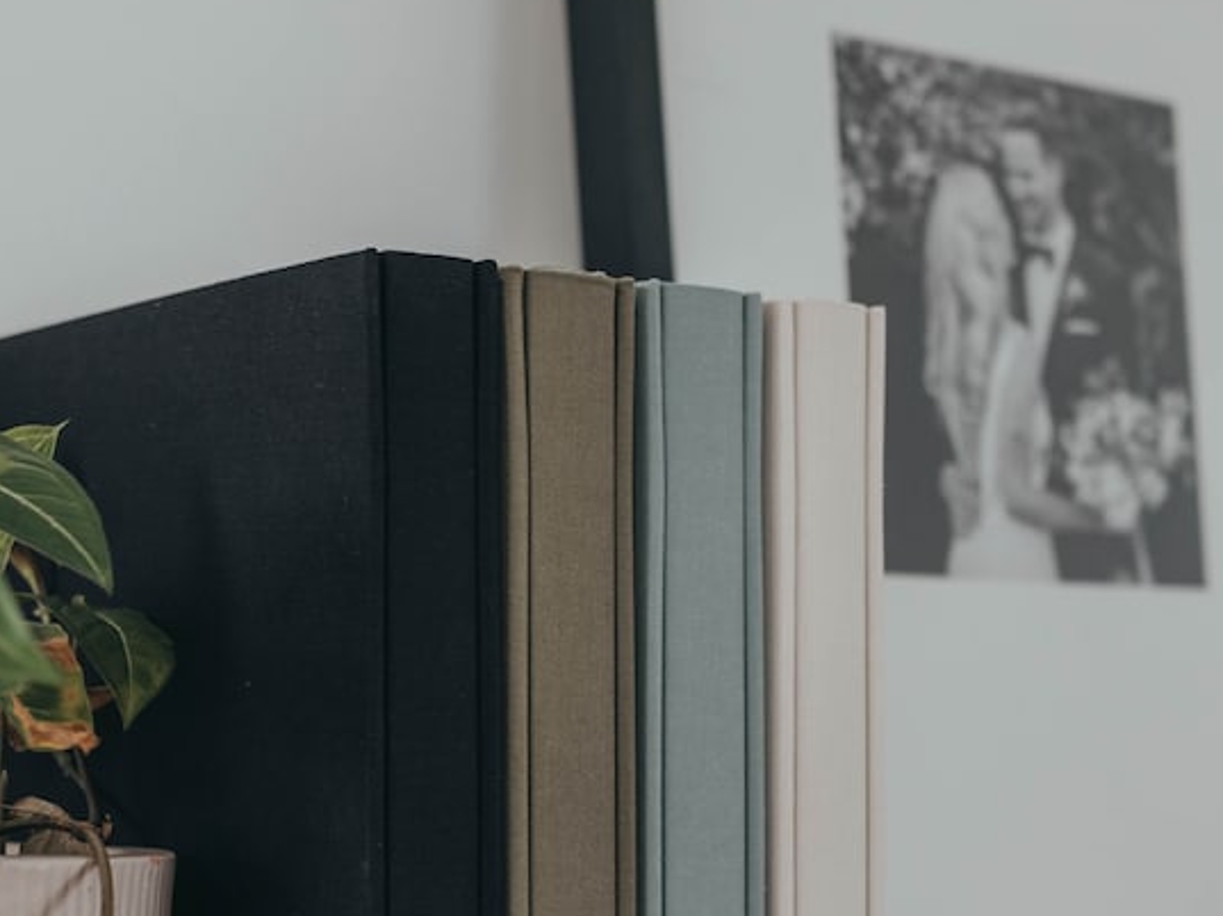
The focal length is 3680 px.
lens-to-black fabric book cover at (x=310, y=798) distance: 42 in
depth to the black and white photograph at (x=1021, y=320): 57 in
the book spine at (x=433, y=848) depth from viewpoint: 41 in
nearer of the spot at pixel (x=1160, y=484) and the spot at pixel (x=827, y=864): the spot at pixel (x=827, y=864)
measured distance the book spine at (x=433, y=848) to the black and white photograph at (x=1021, y=320): 19 in
